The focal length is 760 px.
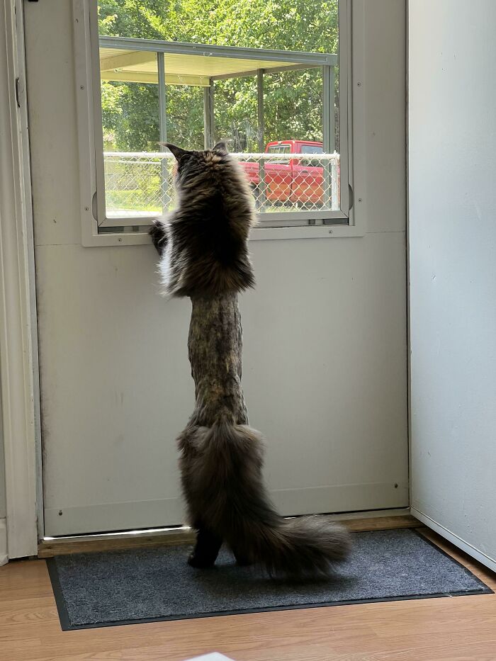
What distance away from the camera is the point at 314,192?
2.71 meters

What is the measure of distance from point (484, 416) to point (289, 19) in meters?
1.49

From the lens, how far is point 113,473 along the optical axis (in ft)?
8.47

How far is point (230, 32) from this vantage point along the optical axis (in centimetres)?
258

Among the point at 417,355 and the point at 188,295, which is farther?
the point at 417,355

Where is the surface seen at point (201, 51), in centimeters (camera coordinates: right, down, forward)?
(-16, -94, 256)

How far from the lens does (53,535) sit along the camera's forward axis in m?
2.55

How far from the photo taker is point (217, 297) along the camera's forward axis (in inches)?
86.5

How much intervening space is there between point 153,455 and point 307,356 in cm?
64

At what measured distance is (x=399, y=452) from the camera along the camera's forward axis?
110 inches

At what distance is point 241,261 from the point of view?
221 centimetres

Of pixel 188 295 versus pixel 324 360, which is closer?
pixel 188 295

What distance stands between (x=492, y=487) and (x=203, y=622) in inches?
35.3

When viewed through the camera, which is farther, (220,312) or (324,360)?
(324,360)

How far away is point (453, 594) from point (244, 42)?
188 centimetres

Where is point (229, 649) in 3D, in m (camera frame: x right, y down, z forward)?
(-0.04, 0.76, 1.80)

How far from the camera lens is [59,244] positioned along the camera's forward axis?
2.48 m

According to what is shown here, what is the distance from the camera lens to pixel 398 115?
2697mm

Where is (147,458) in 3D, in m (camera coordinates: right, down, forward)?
(-0.35, 0.44, 2.61)

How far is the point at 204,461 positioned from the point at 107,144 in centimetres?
111

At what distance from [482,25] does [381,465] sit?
59.2 inches
